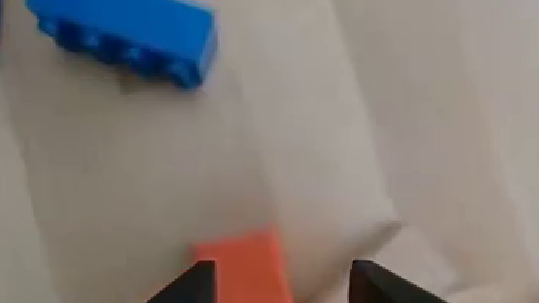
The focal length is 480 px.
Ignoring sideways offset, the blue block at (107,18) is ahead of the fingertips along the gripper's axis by 0.082 m.
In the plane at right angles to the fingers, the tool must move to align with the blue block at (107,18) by 0.057 m left and 0.057 m up.
